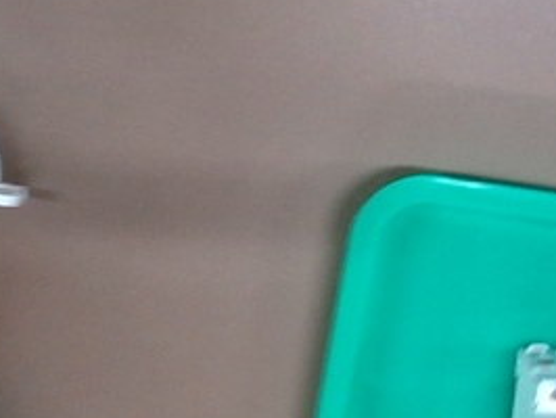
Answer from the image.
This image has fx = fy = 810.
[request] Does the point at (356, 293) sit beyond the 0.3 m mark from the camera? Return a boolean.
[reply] True
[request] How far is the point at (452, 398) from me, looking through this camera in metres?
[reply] Approximately 0.458 m.
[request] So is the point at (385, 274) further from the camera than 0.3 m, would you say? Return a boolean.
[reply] True
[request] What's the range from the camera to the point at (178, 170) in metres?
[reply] Approximately 0.421 m.
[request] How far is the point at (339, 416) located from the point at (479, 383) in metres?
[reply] Approximately 0.085 m.
